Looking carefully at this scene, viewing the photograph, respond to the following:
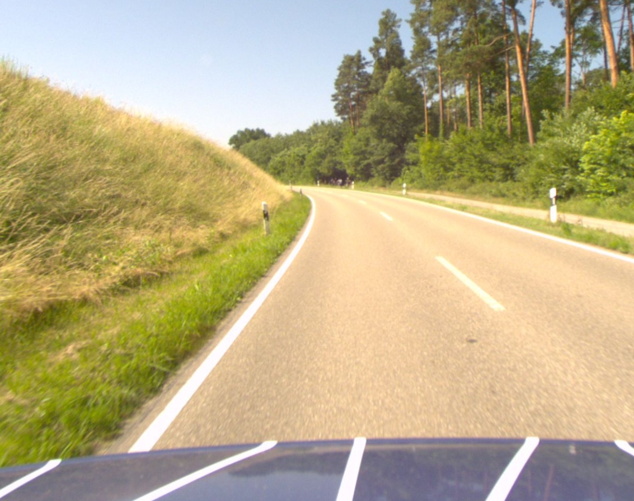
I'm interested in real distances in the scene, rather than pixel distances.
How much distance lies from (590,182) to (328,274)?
2085 cm

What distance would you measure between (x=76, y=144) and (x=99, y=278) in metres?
8.14

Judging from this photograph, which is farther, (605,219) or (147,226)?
(605,219)

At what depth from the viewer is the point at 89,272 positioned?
849cm

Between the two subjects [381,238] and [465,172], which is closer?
[381,238]

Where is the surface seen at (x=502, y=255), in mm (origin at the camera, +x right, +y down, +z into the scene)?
(3787, 93, 10094)

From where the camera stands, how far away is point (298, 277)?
9063mm

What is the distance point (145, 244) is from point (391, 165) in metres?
63.2

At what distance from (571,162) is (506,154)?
1369 centimetres

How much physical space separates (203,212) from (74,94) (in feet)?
26.6

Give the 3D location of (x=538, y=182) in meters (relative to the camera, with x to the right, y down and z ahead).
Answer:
(13.88, -4.26, 30.35)

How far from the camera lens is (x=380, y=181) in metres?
77.3

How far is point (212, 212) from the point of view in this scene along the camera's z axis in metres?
16.2

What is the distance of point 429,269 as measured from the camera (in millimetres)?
9262

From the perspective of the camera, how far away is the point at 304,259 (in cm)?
1102

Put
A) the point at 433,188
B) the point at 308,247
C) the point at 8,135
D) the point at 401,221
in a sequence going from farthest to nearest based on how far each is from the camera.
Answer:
the point at 433,188 → the point at 401,221 → the point at 308,247 → the point at 8,135

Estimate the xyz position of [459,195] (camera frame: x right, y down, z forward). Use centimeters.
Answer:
(1330, -510, 4572)

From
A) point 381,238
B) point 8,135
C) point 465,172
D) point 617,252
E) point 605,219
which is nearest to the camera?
point 617,252

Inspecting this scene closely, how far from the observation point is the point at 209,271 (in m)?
9.27

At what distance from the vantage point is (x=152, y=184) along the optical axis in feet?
47.7

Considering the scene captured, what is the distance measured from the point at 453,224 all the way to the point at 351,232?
3653mm

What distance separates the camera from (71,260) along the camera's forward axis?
8458mm
